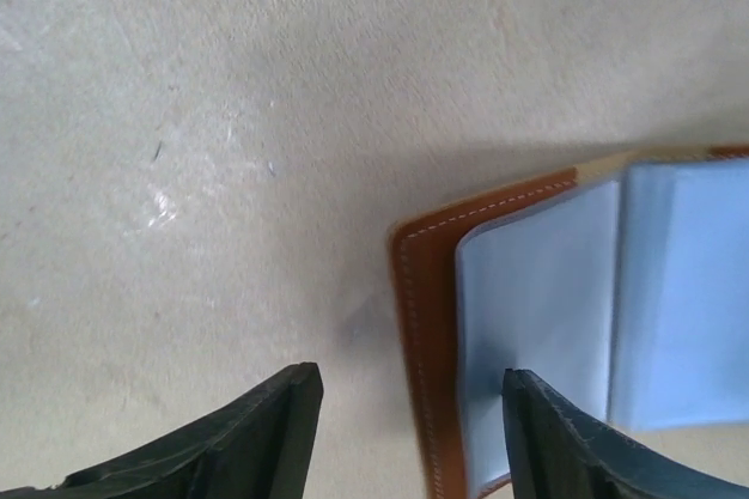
Operator: Sideways move to line up with the wallet at (659, 274), please.
(A) left 7.5 centimetres
(B) right 7.5 centimetres
Robot: B
Operator: How far in front of the tool tip does the brown card holder at (424, 239) sit along the tool axis, ignoring sideways offset?
(A) 3.7 centimetres
(B) 1.9 centimetres
(C) 7.3 centimetres
Robot: B
Operator: If I wanted my jaws lined up with the brown card holder at (424, 239), how far would I slide sideways?
Robot: right 0.5 centimetres
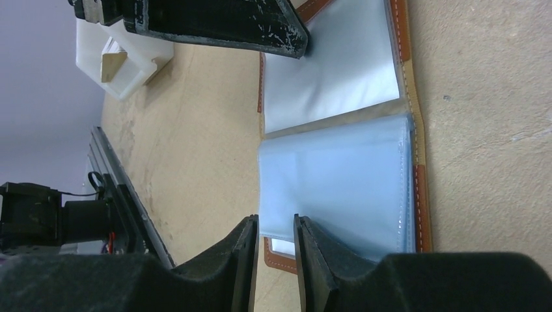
Operator: Sideways move to line up with the white plastic box at (150, 51), please.
(A) right 13.7 centimetres
(B) left 13.7 centimetres
Robot: B
Operator: How far in front of the tool tip does the card holder at (361, 110) sit along the tool axis, ignoring sideways offset?
(A) 13.5 centimetres
(B) 2.9 centimetres
(C) 6.3 centimetres
Robot: B
Operator: If I wanted my jaws lined up with the card holder at (361, 110), how far would I slide sideways?
(A) right 4.1 centimetres
(B) left 4.1 centimetres
Robot: A
